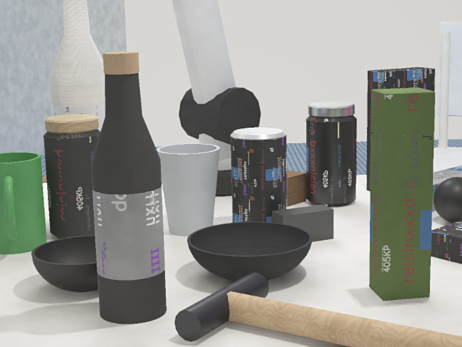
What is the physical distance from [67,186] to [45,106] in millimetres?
4485

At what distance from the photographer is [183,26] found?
1138 millimetres

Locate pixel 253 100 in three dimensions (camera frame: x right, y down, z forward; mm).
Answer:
(32, -106, 1186)

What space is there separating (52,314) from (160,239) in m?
0.123

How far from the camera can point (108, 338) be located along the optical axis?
26.82 inches

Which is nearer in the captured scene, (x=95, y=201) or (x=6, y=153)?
(x=95, y=201)

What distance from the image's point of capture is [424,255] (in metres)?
0.750

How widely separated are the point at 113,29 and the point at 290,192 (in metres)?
5.102

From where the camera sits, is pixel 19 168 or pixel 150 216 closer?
pixel 150 216

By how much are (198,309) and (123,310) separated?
0.251ft

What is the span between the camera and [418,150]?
729 millimetres

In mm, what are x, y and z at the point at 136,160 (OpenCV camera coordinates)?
(-79, -11, 687)

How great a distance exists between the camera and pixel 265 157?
3.097ft

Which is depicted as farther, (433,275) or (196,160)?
(196,160)

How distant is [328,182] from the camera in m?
1.091

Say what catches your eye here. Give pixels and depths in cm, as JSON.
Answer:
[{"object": "bottle", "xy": [128, 202], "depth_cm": 69.0}, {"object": "bowl", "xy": [249, 245], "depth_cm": 88.4}]

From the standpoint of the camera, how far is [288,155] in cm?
507.1

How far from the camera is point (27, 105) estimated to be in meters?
5.122
